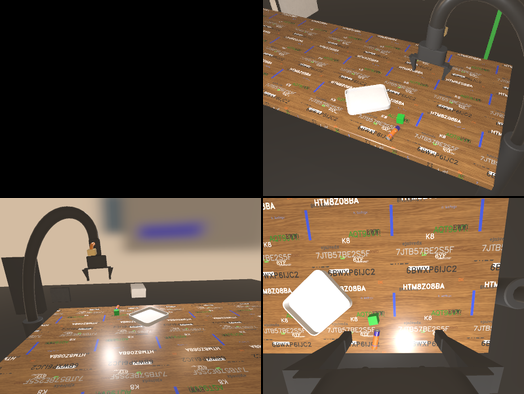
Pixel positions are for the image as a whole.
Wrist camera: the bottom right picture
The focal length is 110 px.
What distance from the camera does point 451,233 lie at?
0.294 m

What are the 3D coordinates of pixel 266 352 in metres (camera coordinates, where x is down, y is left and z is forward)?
(0.203, 0.458, 0.386)

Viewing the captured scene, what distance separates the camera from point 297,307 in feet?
1.138

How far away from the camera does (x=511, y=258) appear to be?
99.8 centimetres

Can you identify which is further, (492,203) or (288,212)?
(288,212)

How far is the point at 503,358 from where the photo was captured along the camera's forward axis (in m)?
1.178

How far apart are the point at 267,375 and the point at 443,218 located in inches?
92.26

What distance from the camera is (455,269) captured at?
1.018 ft

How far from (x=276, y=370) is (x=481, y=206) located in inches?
90.01

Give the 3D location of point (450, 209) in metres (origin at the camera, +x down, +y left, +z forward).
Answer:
(-0.229, -0.150, 0.284)

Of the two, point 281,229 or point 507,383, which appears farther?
point 507,383

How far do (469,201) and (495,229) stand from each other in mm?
102

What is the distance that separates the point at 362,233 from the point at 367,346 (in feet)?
1.165

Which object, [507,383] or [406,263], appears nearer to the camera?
[406,263]

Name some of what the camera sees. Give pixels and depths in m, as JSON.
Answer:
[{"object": "cube", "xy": [373, 319], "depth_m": 0.319}, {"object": "battery", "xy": [375, 339], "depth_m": 0.339}, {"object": "tray", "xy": [317, 302], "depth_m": 0.342}]

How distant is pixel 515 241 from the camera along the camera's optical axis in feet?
3.187

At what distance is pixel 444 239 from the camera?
11.71 inches

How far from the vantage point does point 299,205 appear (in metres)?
0.297
